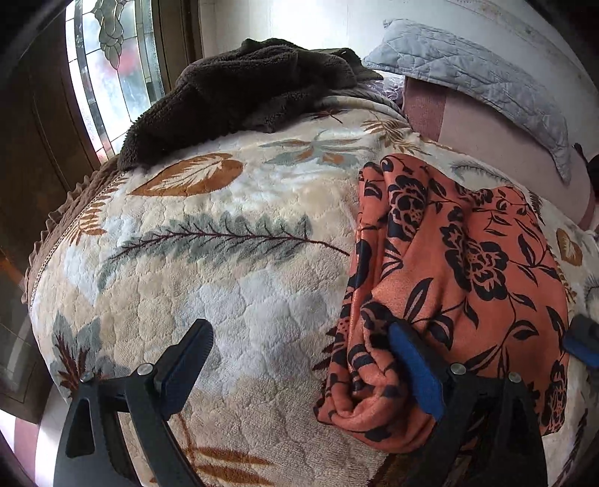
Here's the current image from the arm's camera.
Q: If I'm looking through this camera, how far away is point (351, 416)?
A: About 0.091 m.
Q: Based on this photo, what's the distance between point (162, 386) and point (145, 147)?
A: About 0.348 m.
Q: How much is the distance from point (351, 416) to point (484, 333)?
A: About 0.093 m.
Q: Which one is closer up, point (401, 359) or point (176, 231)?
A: Point (401, 359).
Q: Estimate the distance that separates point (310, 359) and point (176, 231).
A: About 0.173 m.
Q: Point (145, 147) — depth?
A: About 0.264 m.
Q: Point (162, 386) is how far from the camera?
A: About 0.061 m.
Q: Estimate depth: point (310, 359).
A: About 0.138 m.
